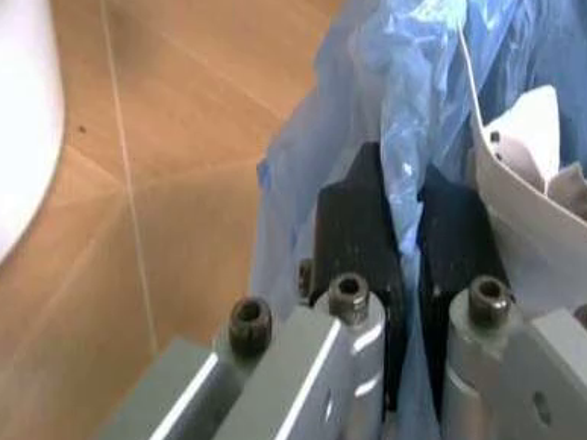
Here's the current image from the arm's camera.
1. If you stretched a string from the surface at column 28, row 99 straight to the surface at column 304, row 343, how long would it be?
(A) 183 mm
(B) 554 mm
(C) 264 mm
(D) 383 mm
(D)
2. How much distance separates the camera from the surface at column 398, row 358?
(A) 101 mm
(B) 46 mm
(A)
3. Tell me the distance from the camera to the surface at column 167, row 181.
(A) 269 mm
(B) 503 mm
(B)
